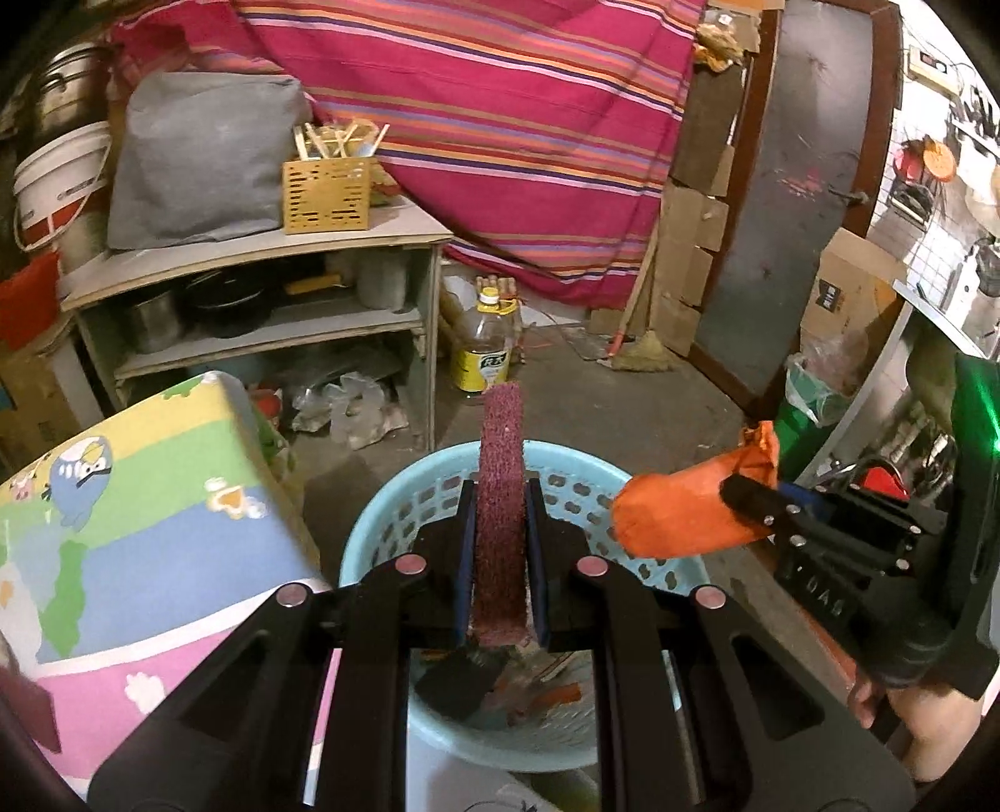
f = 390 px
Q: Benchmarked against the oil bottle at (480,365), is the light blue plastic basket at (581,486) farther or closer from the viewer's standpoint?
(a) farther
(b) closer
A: b
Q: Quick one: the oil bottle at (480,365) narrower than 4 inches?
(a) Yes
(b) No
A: b
